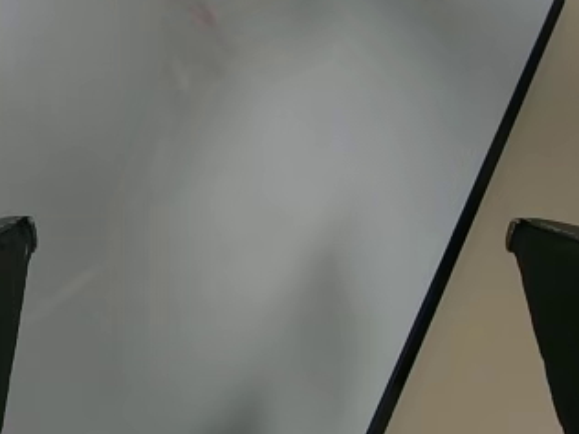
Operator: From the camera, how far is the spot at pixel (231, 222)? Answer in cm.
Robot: about 15.7 cm
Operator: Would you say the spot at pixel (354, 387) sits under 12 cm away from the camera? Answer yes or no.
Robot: no
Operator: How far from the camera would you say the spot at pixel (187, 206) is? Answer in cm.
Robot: about 15.0 cm
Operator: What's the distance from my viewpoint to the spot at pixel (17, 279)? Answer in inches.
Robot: about 3.7 in
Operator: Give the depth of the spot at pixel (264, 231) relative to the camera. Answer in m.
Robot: about 0.162 m
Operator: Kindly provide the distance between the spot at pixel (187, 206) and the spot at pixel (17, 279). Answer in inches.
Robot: about 2.3 in
